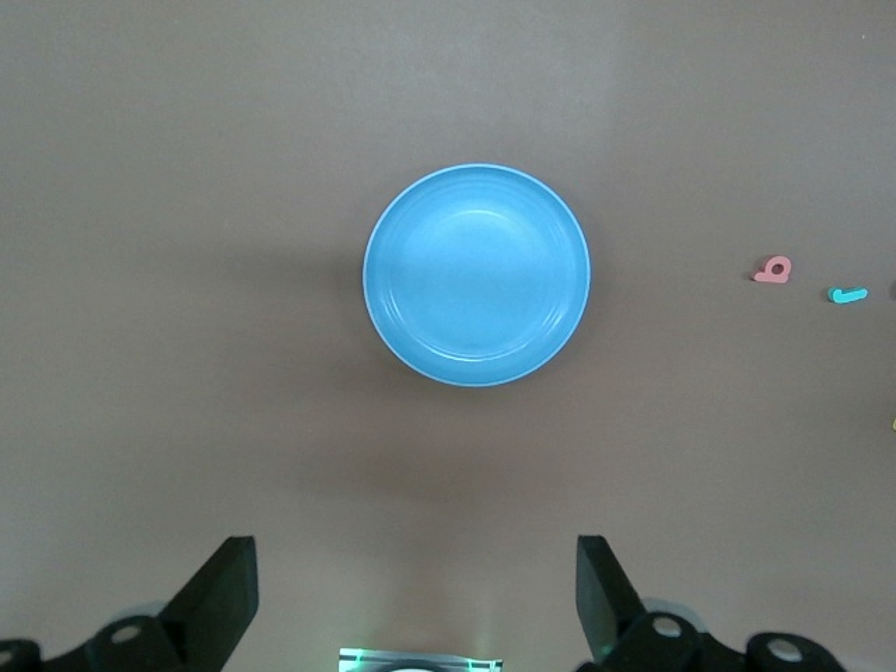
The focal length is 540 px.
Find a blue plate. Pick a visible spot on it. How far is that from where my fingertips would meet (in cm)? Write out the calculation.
Where the fingertips would meet: at (418, 547), depth ≈ 16.4 cm
Blue plate: at (476, 275), depth ≈ 49.0 cm
Ahead = object depth - fingertip depth = 49.0 - 16.4 = 32.6 cm
Right of the fingertips ≈ 3.2 cm
Down from the fingertips ≈ -12.3 cm
Total distance = √(ahead² + right² + down²) = √(32.6² + 3.2² + (-12.3)²) = 35.0 cm
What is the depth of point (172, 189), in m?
0.46
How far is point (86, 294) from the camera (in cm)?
48.9
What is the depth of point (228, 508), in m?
0.56
